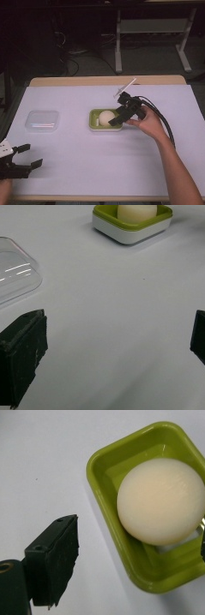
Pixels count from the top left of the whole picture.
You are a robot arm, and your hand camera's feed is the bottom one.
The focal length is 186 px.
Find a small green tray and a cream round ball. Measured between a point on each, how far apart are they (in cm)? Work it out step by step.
Small green tray: pixel (113, 457), depth ≈ 17.3 cm
Cream round ball: pixel (161, 507), depth ≈ 13.0 cm
Offset in the image plane ≈ 5.9 cm
Depth offset = 17.3 - 13.0 = 4.3 cm
Straight-line distance = √(offset in the image plane² + depth offset²) = √(5.9² + 4.3²) = 7.3 cm
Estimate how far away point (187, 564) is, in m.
0.136
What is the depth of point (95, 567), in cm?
17.0
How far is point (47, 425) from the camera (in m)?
0.241
